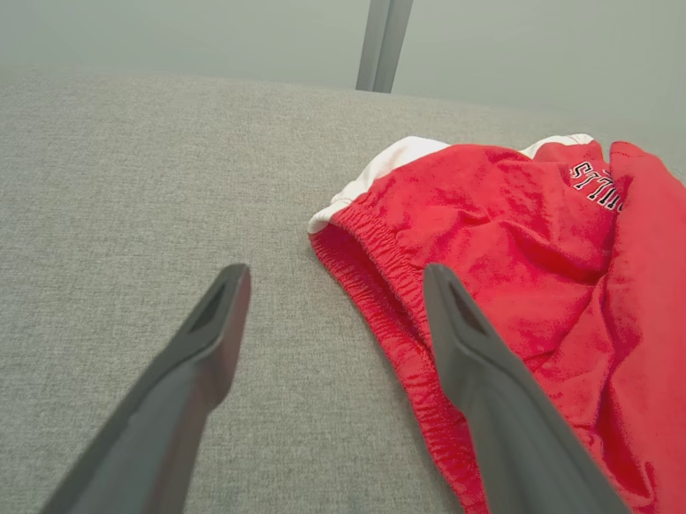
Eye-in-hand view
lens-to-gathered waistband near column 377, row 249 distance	0.212m.
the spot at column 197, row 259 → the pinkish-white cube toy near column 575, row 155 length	No pinkish-white cube toy in view.
